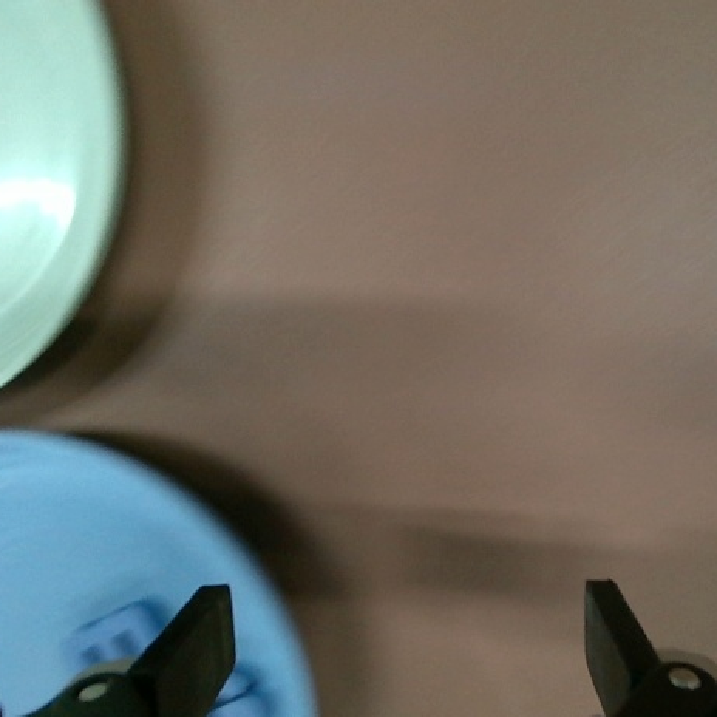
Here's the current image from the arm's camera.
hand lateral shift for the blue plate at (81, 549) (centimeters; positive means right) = -12.7
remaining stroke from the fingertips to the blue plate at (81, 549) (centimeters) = 5.8
